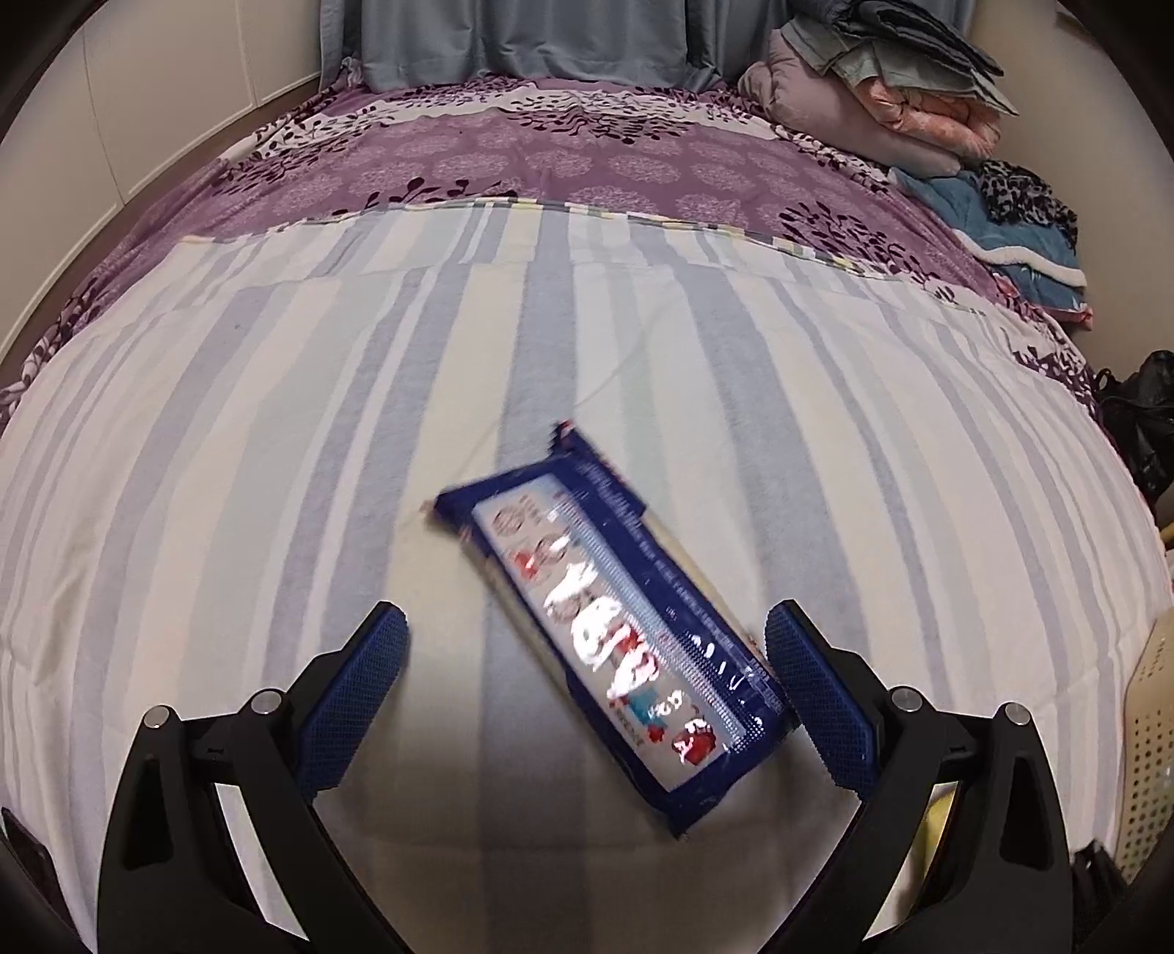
Edge to edge, the long blue snack packet spans 4.2 cm.
Seen from the camera, of the long blue snack packet and the striped bedspread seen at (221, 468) the further one is the striped bedspread.
